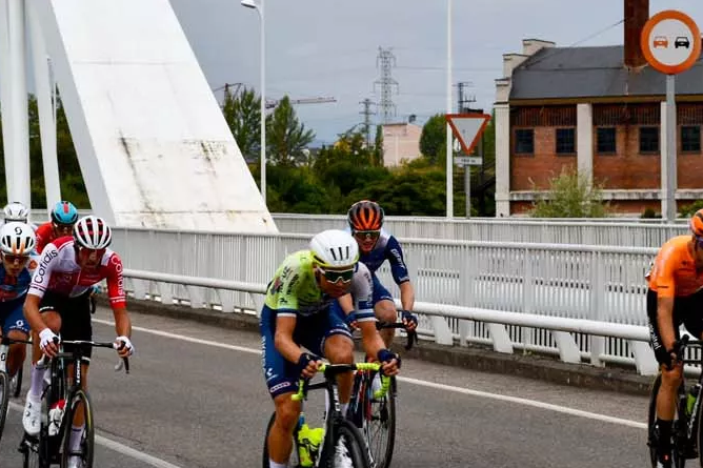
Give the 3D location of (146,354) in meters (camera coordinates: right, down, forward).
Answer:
(-2.22, 1.31, 20.10)

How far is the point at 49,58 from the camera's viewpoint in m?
32.8

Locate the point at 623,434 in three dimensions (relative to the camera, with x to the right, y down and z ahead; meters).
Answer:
(1.90, 1.40, 12.95)

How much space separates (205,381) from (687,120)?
63566mm

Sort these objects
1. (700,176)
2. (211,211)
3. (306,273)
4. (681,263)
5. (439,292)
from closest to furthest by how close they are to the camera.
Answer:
(306,273) < (681,263) < (439,292) < (211,211) < (700,176)

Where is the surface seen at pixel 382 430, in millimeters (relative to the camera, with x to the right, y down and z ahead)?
(184, 1165, 10999)

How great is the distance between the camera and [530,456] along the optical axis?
464 inches

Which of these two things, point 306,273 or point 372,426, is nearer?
point 306,273

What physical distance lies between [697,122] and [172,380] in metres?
63.7

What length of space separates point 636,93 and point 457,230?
163 ft

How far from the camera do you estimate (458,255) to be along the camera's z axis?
20011mm

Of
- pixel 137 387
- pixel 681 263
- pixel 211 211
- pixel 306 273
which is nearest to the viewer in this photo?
pixel 306 273

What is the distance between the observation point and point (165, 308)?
27.6 metres

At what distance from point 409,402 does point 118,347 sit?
5999 mm

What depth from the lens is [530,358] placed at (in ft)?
59.8

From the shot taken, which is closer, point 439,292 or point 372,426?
point 372,426

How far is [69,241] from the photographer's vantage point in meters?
10.1

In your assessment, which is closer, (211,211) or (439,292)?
(439,292)

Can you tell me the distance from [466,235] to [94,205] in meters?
6.64

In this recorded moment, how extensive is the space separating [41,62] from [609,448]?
26110 millimetres

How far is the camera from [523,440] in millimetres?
12672

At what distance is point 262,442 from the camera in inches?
500

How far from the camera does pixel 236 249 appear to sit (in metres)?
25.9
